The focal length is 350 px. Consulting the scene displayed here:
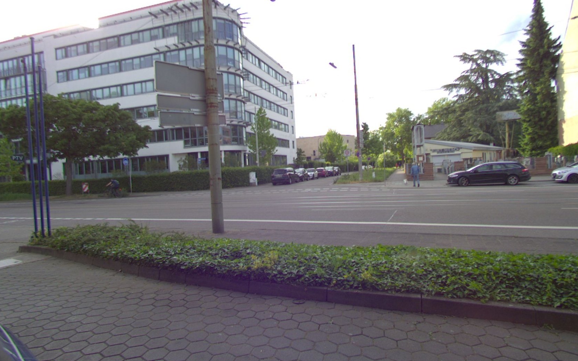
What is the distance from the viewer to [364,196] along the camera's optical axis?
731 inches

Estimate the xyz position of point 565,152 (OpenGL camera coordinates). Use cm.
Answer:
(2566, 258, -3223)

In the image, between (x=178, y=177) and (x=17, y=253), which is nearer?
(x=17, y=253)

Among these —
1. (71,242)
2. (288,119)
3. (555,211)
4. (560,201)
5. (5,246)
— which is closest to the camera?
(71,242)

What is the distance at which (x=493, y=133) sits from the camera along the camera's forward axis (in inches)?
2638

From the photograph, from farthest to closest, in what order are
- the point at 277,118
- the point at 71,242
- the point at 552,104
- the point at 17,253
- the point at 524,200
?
the point at 277,118 → the point at 552,104 → the point at 524,200 → the point at 17,253 → the point at 71,242

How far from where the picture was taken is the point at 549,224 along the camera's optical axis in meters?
8.95

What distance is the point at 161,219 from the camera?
1416 cm

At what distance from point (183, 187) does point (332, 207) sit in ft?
71.1

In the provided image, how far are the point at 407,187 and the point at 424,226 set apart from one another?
52.3 feet

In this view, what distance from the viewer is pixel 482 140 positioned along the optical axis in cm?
7024

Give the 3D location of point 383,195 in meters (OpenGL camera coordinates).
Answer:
(5.20, -0.78, -19.21)

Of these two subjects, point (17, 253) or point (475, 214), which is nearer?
point (17, 253)

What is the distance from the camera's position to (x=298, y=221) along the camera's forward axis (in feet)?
38.0

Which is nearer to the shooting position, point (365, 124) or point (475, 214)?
point (475, 214)

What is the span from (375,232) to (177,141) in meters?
37.3

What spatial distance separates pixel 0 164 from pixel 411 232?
50.3m

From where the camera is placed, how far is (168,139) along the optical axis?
42558mm

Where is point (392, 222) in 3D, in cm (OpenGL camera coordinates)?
(310, -122, -1048)

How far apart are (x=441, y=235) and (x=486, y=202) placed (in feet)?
22.6

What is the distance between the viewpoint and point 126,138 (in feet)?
103

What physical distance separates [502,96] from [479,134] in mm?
13262

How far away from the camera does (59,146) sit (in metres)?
30.0
